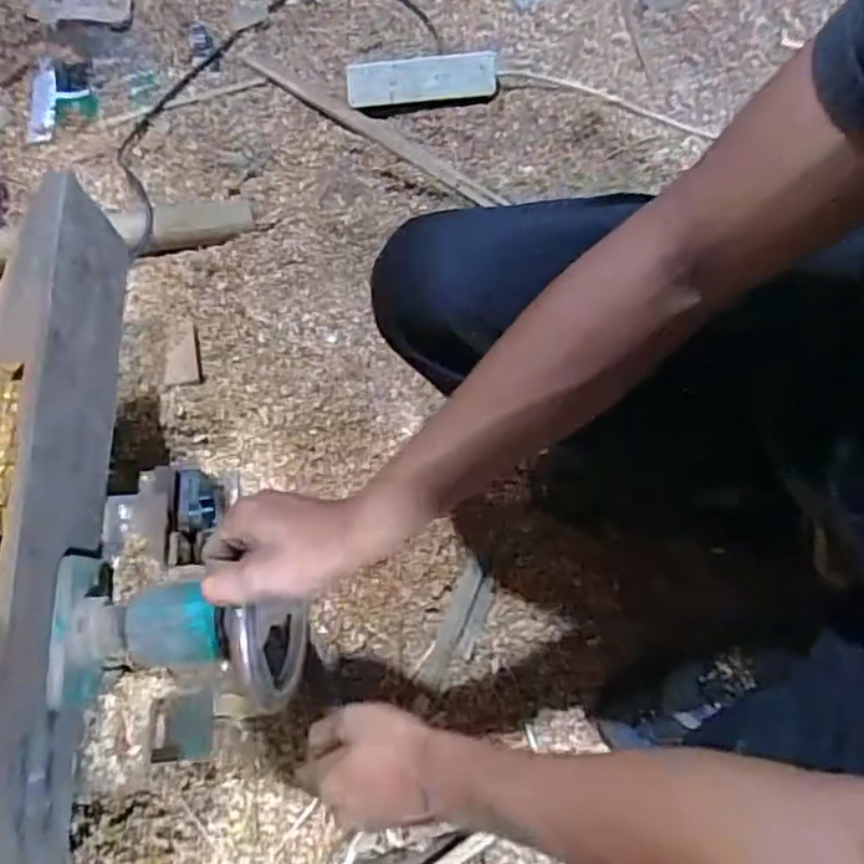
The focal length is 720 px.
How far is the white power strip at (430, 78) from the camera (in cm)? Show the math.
Opposite edges: (346, 90), (498, 74)
Actual size ≈ 20.7 cm
Size in the image = √((498 − 346)² + (90 − 74)²) = 153 px
Distance from the camera = focal length × actual size ÷ size in the image = 720 × 20.7 ÷ 153 = 97.4 cm
